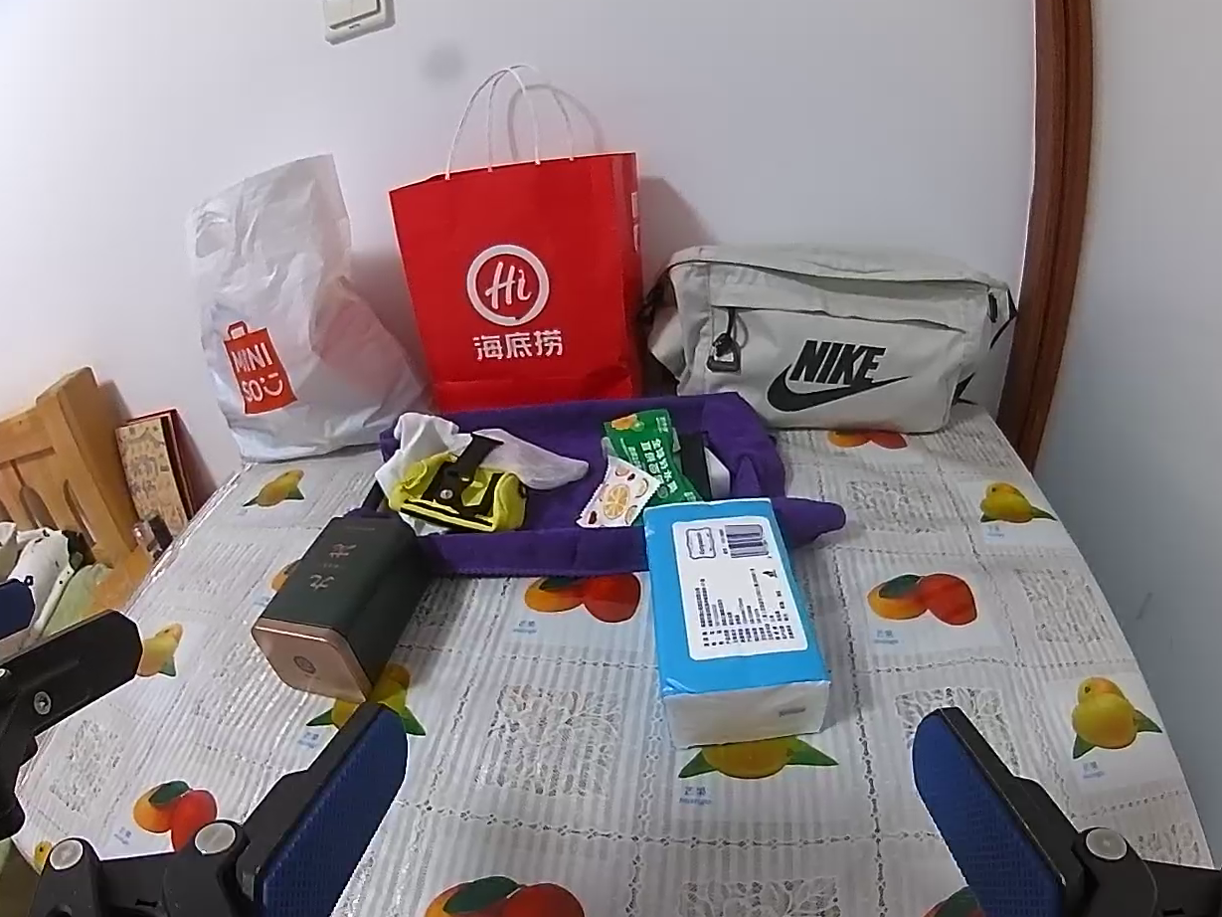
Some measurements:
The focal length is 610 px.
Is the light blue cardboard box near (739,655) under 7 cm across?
no
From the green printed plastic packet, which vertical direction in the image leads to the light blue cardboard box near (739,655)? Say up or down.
down
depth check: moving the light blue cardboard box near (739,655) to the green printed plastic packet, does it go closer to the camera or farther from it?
farther
